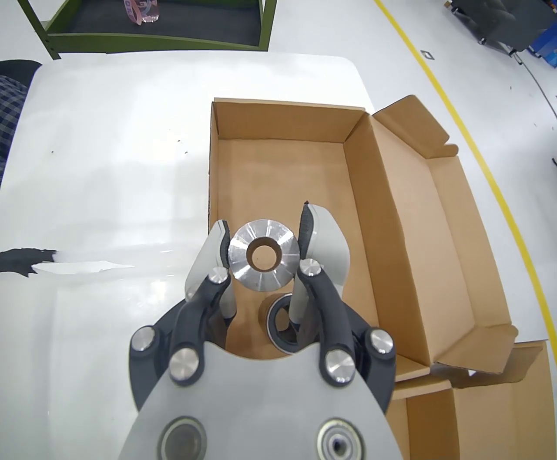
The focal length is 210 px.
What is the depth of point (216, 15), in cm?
70.0
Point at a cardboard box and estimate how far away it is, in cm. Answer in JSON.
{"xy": [424, 277], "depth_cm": 22.5}
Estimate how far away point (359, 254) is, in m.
0.285
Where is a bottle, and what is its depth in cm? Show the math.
Pixel: (140, 11)
Endpoints: (126, 12), (158, 12)
Apparent span = 158 - 126 = 32 px
Real span ~ 10.0 cm
Distance from the camera = focal length * real span / apparent span = 210 * 10.0 / 32 = 65.6 cm
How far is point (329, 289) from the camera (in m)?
0.081
